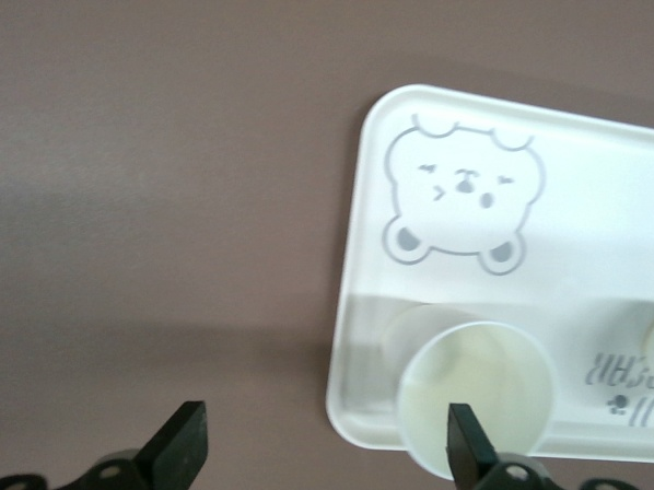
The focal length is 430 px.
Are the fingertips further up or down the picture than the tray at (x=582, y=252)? Down.
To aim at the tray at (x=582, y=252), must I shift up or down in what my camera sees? Up.
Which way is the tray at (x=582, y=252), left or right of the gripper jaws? Right.
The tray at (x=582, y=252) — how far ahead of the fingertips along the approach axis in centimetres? About 11.9 cm.
